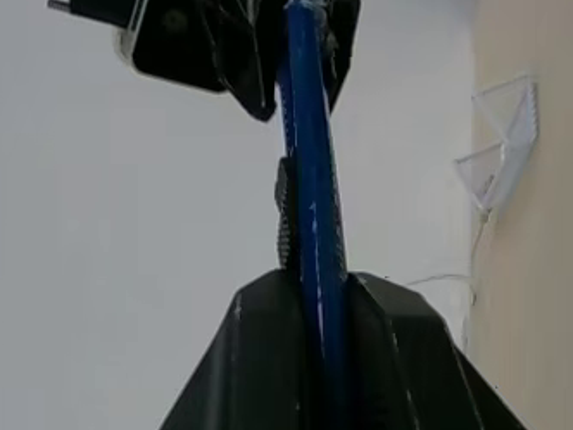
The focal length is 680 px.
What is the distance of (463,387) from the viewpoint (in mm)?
69

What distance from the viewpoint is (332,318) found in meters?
0.08

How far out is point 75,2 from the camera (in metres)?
0.21

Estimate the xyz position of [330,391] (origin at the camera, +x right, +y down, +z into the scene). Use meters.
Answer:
(0.005, 0.020, 0.076)

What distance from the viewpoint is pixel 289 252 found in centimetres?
9.5

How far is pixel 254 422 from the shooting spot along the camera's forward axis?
0.06 meters

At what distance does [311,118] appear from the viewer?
0.341ft

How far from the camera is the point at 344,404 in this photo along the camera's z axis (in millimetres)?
76

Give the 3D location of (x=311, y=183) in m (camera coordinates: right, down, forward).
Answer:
(0.003, -0.004, 0.095)

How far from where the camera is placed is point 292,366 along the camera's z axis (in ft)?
0.22

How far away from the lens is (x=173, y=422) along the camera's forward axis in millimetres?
67
